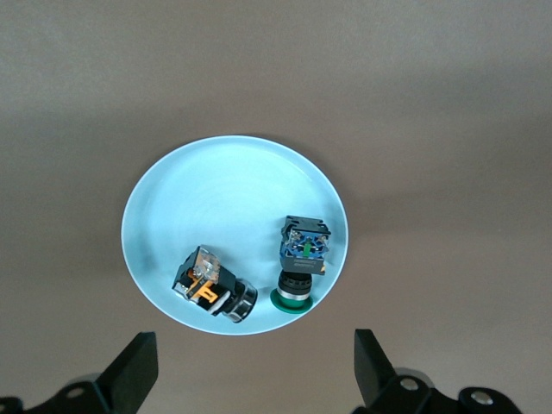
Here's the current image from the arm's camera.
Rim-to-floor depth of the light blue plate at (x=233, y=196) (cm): 2 centimeters
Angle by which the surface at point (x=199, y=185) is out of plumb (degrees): 87°
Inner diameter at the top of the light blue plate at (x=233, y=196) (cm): 18 centimeters
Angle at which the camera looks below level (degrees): 68°
